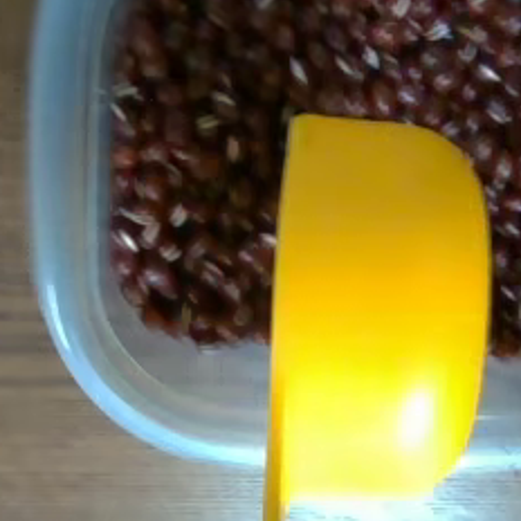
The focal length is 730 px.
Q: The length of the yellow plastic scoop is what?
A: 5.9 cm
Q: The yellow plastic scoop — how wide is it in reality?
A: 3.2 cm
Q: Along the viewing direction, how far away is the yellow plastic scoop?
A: 10.4 cm
